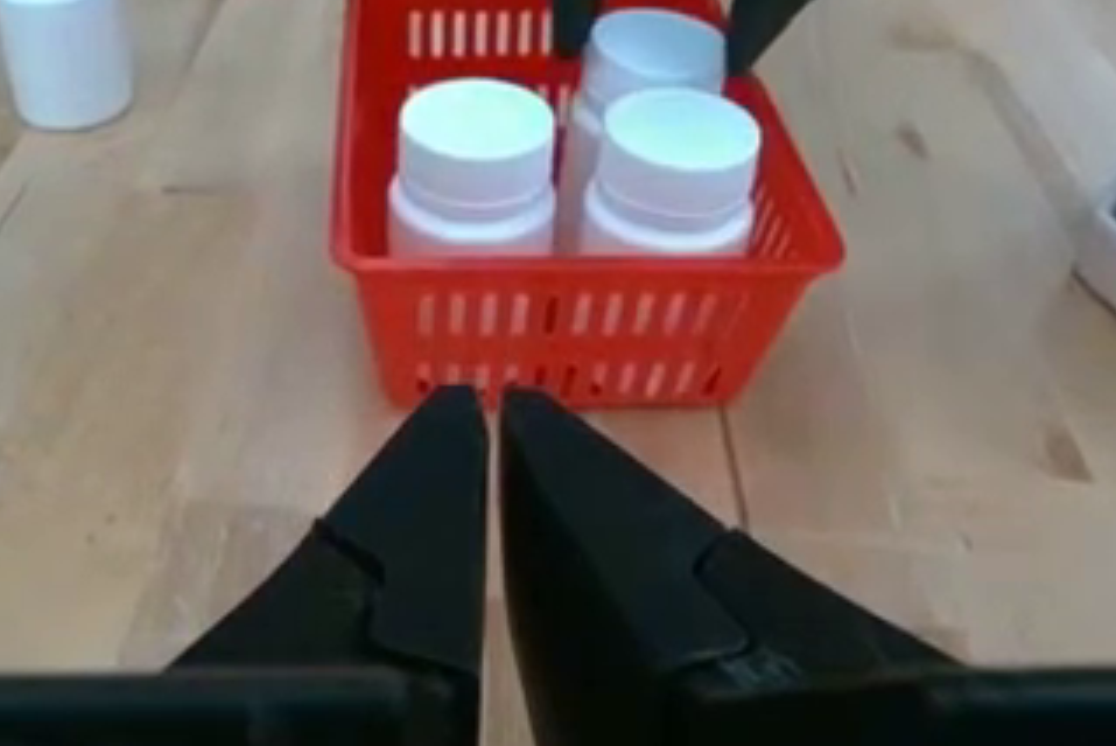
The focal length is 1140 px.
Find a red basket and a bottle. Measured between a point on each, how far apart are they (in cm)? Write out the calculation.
Red basket: pixel (610, 330), depth: about 25.9 cm
Bottle: pixel (470, 190), depth: about 25.0 cm
Difference in the image plane: about 4.5 cm
Depth difference = 25.9 - 25.0 = 0.9 cm
Straight-line distance = sqrt(difference in the image plane^2 + depth difference^2) = sqrt(4.5^2 + 0.9^2) = 4.6 cm
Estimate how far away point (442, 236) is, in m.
0.255
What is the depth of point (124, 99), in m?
0.402
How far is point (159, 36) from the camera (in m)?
0.450
